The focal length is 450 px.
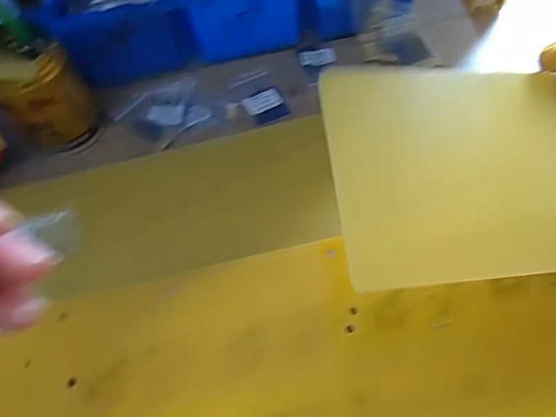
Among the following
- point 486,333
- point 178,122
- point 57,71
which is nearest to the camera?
point 486,333

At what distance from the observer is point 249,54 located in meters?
0.43

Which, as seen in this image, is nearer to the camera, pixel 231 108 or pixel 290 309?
pixel 290 309

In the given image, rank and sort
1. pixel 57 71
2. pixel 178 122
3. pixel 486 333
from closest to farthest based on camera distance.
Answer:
pixel 486 333 < pixel 57 71 < pixel 178 122

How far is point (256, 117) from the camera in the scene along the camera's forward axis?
0.40 m

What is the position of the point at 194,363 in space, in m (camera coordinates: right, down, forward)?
(-0.042, 0.079, 0.244)

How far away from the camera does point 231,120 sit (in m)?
0.40

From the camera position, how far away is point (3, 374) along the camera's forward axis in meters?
0.25

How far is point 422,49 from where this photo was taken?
1.355ft

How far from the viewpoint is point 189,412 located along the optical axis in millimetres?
230

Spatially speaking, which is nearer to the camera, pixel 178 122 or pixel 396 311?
pixel 396 311

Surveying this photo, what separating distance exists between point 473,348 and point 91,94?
35.3cm

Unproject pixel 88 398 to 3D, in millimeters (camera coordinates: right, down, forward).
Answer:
(-93, 93, 240)

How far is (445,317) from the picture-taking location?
24.7 cm

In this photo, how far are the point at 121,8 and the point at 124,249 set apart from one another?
193mm

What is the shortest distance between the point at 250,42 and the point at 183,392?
1.021ft

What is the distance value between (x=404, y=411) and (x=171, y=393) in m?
0.12

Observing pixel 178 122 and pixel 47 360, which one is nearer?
pixel 47 360

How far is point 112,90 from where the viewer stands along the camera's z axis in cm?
41.0

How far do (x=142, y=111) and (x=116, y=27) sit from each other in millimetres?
72

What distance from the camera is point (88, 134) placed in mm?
398

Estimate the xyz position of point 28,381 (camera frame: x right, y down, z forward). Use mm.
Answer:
(-126, 87, 247)

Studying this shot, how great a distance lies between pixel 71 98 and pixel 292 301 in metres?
0.25
